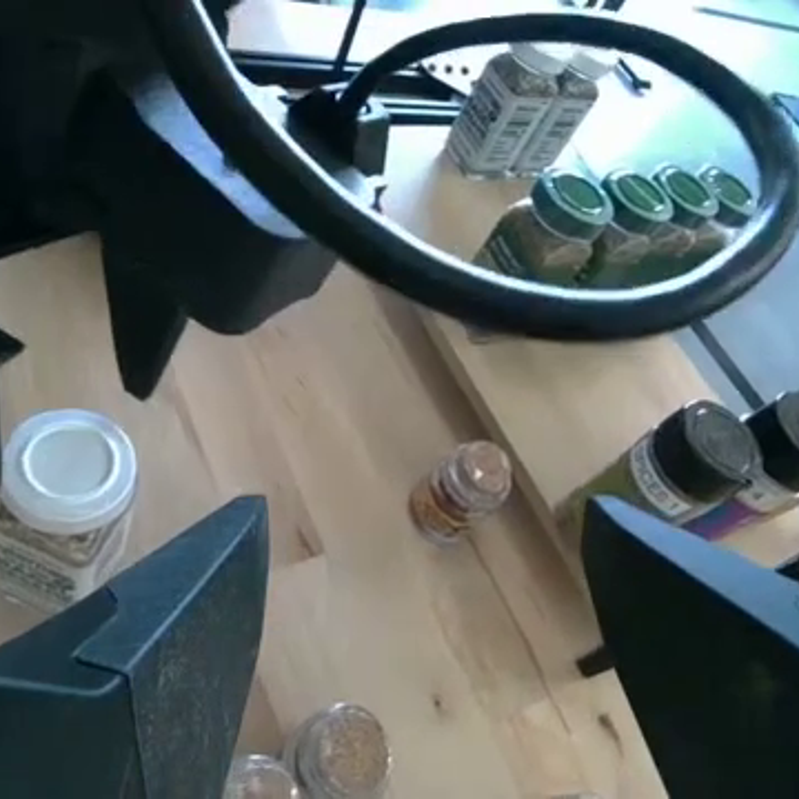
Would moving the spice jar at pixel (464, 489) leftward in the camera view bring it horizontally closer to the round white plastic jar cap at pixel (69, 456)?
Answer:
yes
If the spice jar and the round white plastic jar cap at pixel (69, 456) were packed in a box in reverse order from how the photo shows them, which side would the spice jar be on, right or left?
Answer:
left
